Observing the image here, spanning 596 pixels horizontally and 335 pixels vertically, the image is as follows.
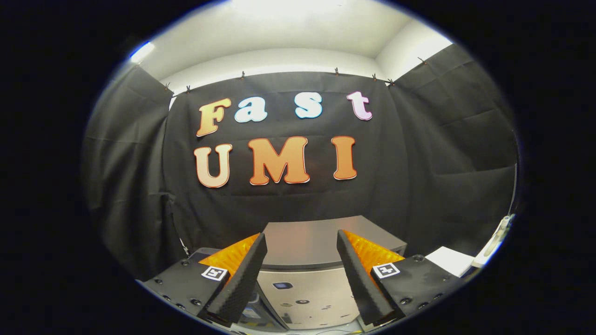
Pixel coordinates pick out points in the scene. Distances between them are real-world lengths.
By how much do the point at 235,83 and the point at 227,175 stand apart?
2.837ft

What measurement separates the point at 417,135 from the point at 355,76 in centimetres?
78.3

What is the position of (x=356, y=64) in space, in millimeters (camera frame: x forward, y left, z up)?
(1082, -563, 1242)

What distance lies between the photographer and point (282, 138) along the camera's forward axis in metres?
0.93

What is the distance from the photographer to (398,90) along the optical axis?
93.5 cm

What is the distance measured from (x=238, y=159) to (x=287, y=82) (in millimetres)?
767

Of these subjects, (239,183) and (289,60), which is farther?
(289,60)

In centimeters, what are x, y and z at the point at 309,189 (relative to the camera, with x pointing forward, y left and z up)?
(92.1, -4.4, -14.1)

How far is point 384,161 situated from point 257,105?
1.02m

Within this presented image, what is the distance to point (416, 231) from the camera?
2.733 feet

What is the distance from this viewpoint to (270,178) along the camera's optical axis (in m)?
0.91

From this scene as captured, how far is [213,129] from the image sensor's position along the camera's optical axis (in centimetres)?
91.2

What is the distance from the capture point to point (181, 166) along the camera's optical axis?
0.86m

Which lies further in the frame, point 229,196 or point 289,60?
point 289,60

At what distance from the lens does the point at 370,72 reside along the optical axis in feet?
3.56

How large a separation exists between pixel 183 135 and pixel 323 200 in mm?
1198

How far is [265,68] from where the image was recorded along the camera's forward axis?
40.02 inches

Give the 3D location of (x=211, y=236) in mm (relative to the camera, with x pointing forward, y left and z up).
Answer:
(886, 706, -594)

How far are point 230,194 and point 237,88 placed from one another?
3.090ft

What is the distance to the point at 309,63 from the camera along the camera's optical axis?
104.8 centimetres
